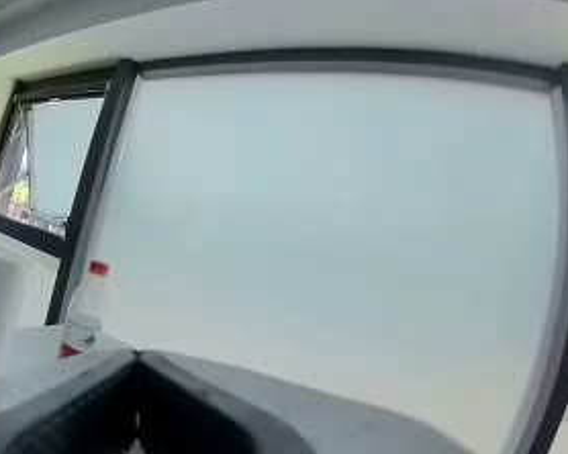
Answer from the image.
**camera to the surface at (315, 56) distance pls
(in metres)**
1.000 metres

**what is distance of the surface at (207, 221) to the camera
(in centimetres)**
105.9 centimetres

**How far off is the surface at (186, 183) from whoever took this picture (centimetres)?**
108.6 centimetres

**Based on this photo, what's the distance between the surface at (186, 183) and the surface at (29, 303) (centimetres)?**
95.2 centimetres

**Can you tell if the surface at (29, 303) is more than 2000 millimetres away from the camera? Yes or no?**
No

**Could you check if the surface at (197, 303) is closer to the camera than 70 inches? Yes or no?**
Yes

